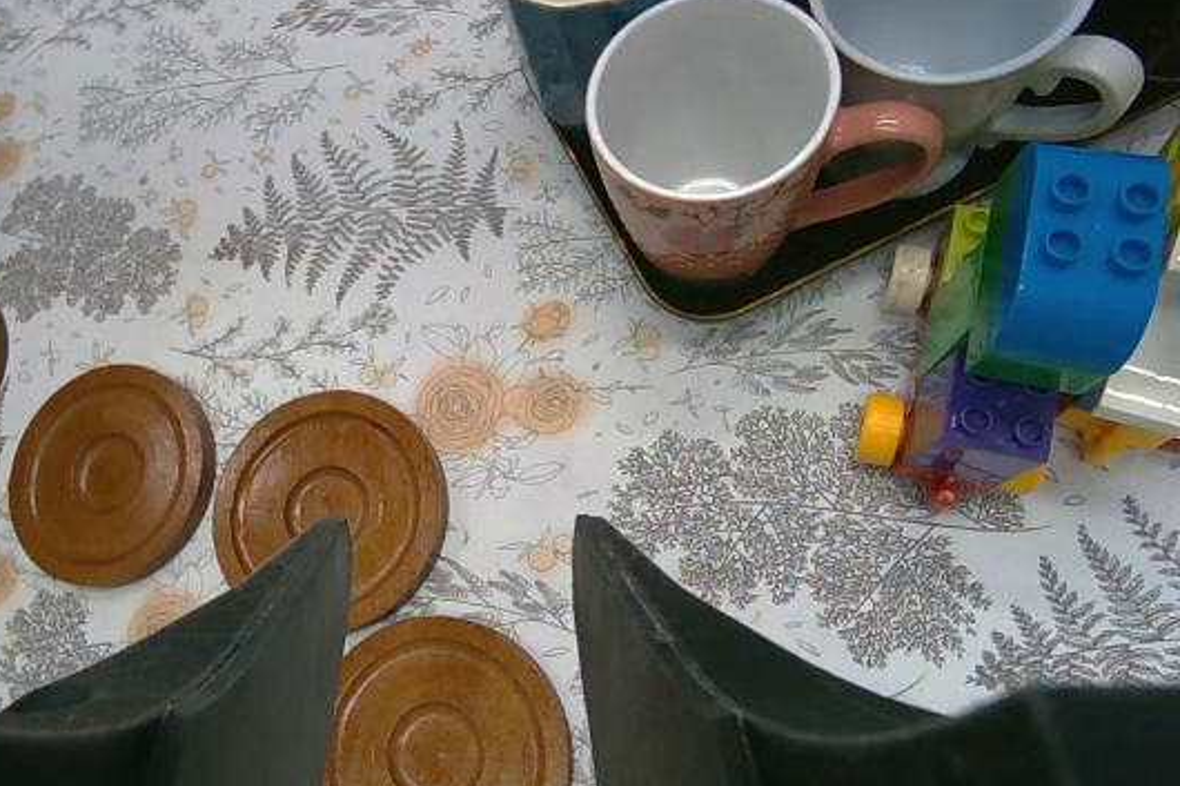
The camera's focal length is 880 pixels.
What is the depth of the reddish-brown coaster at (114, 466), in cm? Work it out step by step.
Actual size ≈ 10.7 cm
Edge pixels: (62, 578), (162, 376)
Apparent size = sqrt((162 - 62)^2 + (578 - 376)^2) = 225 px
Distance = focal length * actual size / apparent size = 880 * 10.7 / 225 = 41.8 cm
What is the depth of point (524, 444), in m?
0.382
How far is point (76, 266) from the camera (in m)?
0.476
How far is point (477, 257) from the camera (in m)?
0.413
